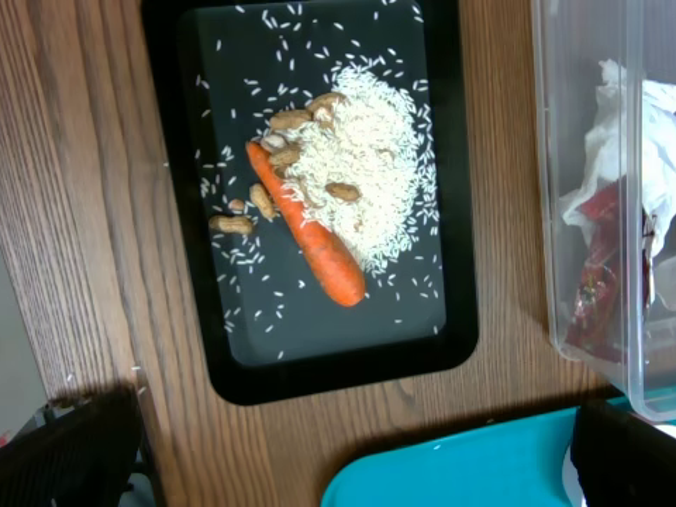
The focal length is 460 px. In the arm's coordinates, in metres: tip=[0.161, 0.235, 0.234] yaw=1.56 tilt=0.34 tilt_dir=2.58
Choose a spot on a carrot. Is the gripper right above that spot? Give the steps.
Carrot: pixel (335, 269)
Where the gripper would land: (295, 248)
Offset right in the picture ≈ 0.026 m
Offset up in the picture ≈ -0.013 m
Picture right, in the arm's axes = (cos(yaw), sin(yaw)) = (cos(1.56), sin(1.56)) = (0.011, 1.000)
Picture up, in the arm's axes = (-sin(yaw), cos(yaw)) = (-1.000, 0.011)
Move = offset right × picture right + offset up × picture up = 0.026 × (0.011, 1.000) + (-0.013) × (-1.000, 0.011) = (0.013, 0.026) m
Target = tip + move = (0.161, 0.235) + (0.013, 0.026) = (0.174, 0.261) m
Length of the move = √(0.013² + 0.026²) = 0.029 m
Lined up (within 0.02 m)? 0.029 ≥ 0.02, so no
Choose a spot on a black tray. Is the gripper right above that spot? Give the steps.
Black tray: pixel (333, 347)
Where the gripper would land: (295, 248)
Offset right in the picture ≈ 0.027 m
Offset up in the picture ≈ -0.078 m
Picture right, in the arm's axes = (cos(yaw), sin(yaw)) = (cos(1.56), sin(1.56)) = (0.011, 1.000)
Picture up, in the arm's axes = (-sin(yaw), cos(yaw)) = (-1.000, 0.011)
Move = offset right × picture right + offset up × picture up = 0.027 × (0.011, 1.000) + (-0.078) × (-1.000, 0.011) = (0.078, 0.026) m
Target = tip + move = (0.161, 0.235) + (0.078, 0.026) = (0.239, 0.261) m
Length of the move = √(0.078² + 0.026²) = 0.082 m
Lined up (within 0.02 m)? 0.082 ≥ 0.02, so no
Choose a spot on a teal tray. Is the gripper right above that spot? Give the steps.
Teal tray: pixel (492, 465)
Where the gripper would land: (295, 248)
Offset right in the picture ≈ 0.164 m
Offset up in the picture ≈ -0.193 m
Picture right, in the arm's axes = (cos(yaw), sin(yaw)) = (cos(1.56), sin(1.56)) = (0.011, 1.000)
Picture up, in the arm's axes = (-sin(yaw), cos(yaw)) = (-1.000, 0.011)
Move = offset right × picture right + offset up × picture up = 0.164 × (0.011, 1.000) + (-0.193) × (-1.000, 0.011) = (0.195, 0.162) m
Target = tip + move = (0.161, 0.235) + (0.195, 0.162) = (0.356, 0.397) m
Length of the move = √(0.195² + 0.162²) = 0.254 m
Lined up (within 0.02 m)? 0.254 ≥ 0.02, so no
